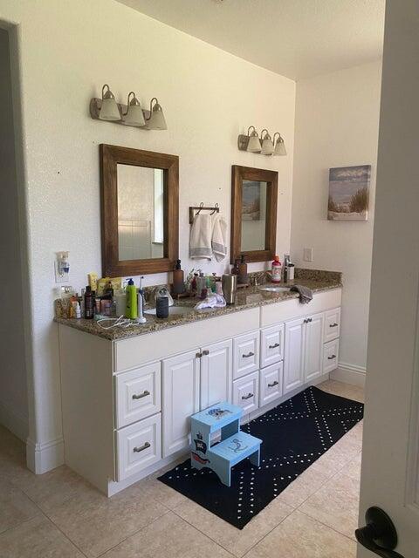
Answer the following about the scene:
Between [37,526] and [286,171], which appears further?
[286,171]

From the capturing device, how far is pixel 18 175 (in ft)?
7.49

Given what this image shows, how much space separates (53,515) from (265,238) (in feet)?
8.76

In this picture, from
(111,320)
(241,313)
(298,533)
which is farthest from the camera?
(241,313)

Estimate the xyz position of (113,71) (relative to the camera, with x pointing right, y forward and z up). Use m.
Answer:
(-0.58, 2.56, 1.26)

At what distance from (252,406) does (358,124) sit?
2.48 m

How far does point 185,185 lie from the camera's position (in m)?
3.07

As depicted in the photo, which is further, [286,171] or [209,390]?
[286,171]

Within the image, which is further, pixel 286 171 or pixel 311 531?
pixel 286 171

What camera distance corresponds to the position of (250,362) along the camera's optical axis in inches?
117

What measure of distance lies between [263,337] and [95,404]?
4.23 ft

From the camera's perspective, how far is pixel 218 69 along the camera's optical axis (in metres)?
3.20

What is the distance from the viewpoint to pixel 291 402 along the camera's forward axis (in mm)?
3420

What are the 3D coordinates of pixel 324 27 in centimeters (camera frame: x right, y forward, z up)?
(76, 281, 168)

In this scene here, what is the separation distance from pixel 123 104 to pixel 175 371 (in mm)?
1668

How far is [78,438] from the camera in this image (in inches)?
95.9

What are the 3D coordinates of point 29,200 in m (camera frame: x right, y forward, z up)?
(-0.96, 2.26, 0.42)

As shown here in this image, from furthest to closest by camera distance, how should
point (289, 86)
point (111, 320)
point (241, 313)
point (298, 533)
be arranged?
point (289, 86), point (241, 313), point (111, 320), point (298, 533)

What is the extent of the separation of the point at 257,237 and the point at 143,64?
169 centimetres

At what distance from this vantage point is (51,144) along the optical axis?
2326mm

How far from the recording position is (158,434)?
93.7 inches

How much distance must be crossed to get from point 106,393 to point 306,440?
1.43 meters

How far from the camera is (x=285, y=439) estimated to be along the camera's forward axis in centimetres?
284
